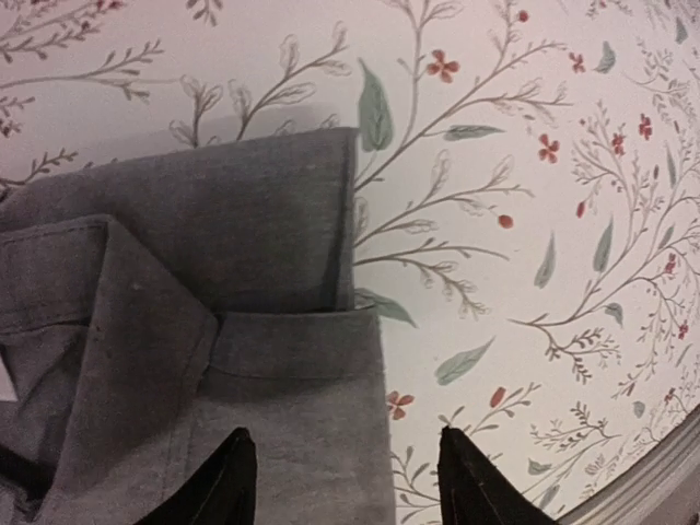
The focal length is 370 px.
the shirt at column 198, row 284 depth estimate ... 4.5 inches
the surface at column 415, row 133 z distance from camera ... 5.2 inches
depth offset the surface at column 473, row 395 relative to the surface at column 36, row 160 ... 2.3 inches
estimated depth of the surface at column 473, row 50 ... 5.2 inches
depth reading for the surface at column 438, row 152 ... 5.3 inches
